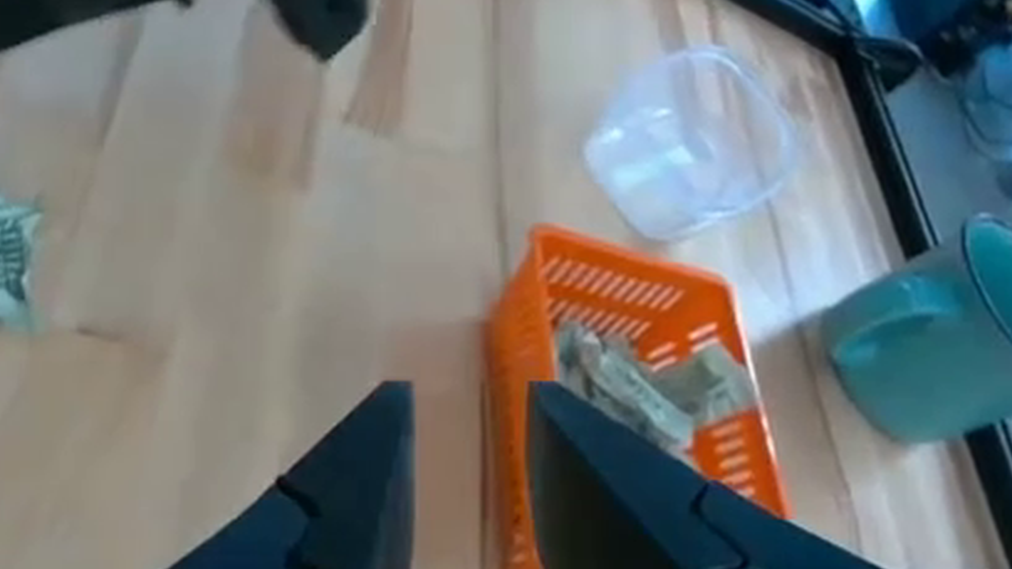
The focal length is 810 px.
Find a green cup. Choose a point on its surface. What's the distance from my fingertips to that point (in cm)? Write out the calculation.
Where the fingertips would meet: pixel (488, 424), depth ≈ 10.9 cm
Green cup: pixel (963, 340), depth ≈ 40.8 cm
Forward = object depth − fingertip depth = 40.8 − 10.9 = 29.9 cm
Right of the fingertips ≈ 27.2 cm
Down from the fingertips ≈ 0.9 cm
Straight-line distance = √(forward² + right² + down²) = √(29.9² + 27.2² + 0.9²) = 40.4 cm
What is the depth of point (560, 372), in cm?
34.2
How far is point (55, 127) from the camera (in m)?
0.31
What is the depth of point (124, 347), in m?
0.28
